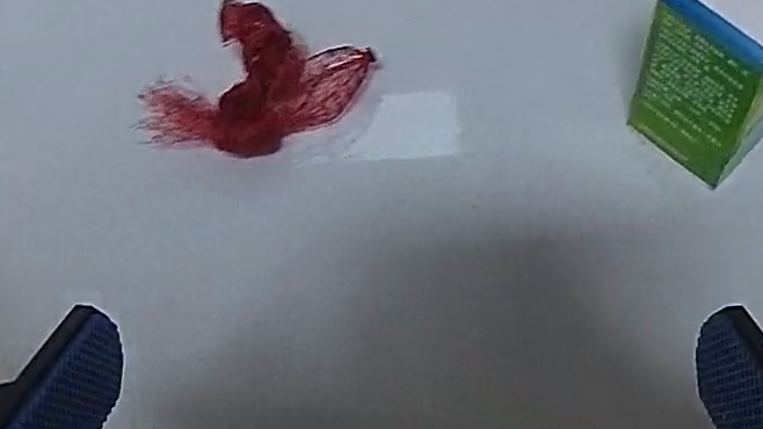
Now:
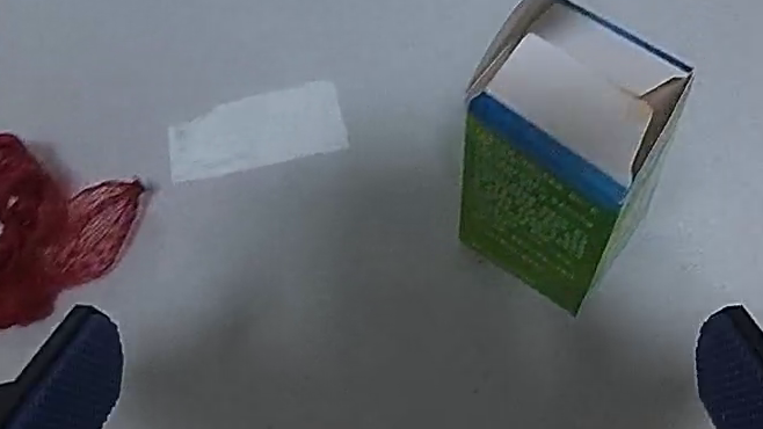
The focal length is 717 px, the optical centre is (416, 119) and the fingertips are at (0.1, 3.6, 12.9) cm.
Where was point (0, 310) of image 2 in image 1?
[239, 138]
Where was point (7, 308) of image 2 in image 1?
[245, 137]
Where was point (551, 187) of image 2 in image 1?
[714, 56]
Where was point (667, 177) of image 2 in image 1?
out of view
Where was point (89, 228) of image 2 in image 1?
[320, 87]
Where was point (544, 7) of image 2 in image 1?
out of view
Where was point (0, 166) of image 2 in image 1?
[248, 27]
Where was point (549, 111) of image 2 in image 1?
out of view
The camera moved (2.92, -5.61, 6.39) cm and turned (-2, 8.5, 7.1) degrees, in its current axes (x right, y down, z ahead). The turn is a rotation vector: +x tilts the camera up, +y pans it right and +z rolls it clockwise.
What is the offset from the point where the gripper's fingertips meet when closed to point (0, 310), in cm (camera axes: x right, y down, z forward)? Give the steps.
In image 1: (239, 138)
Lens distortion: too large to triangulate
Depth by eye: about 20.5 cm
Right of the camera: about -14.0 cm
Down from the camera: about 6.4 cm
Offset = (right, down, depth) - fingertips = (-14.0, 6.4, 20.5) - (0.1, 3.6, 12.9) = (-14.1, 2.8, 7.6) cm
Between the fingers? no
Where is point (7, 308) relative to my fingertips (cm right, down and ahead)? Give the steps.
In image 1: (245, 137)
Lens distortion: too large to triangulate
Depth by eye: about 20.6 cm
Right of the camera: about -13.7 cm
Down from the camera: about 6.4 cm
Offset = (right, down, depth) - fingertips = (-13.7, 6.4, 20.6) - (0.1, 3.6, 12.9) = (-13.8, 2.8, 7.7) cm
Between the fingers? no
